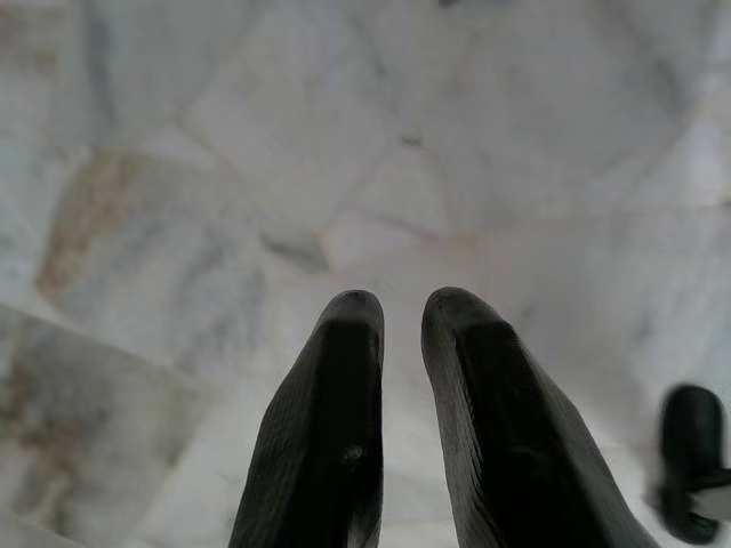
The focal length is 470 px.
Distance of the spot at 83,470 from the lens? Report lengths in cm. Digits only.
84.5

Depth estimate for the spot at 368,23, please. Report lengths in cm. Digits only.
80.9

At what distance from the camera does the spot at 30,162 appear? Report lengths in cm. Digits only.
88.1

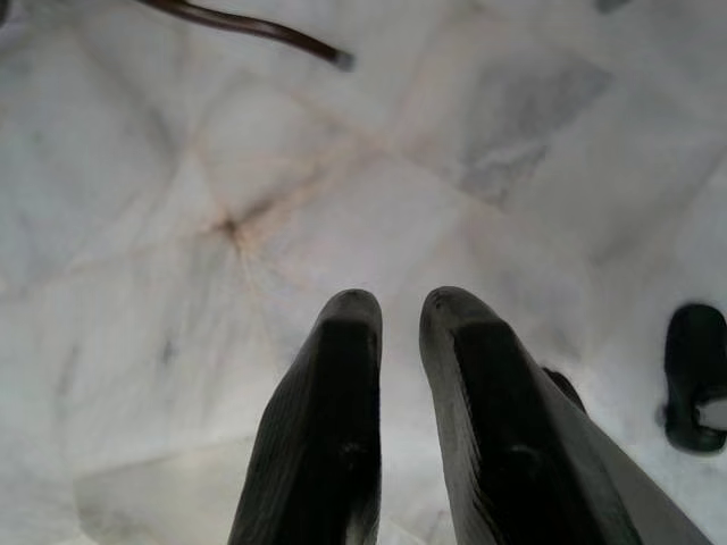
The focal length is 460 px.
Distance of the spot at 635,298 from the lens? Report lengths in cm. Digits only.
63.8

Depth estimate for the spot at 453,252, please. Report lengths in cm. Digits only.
67.4

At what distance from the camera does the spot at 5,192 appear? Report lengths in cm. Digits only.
85.9

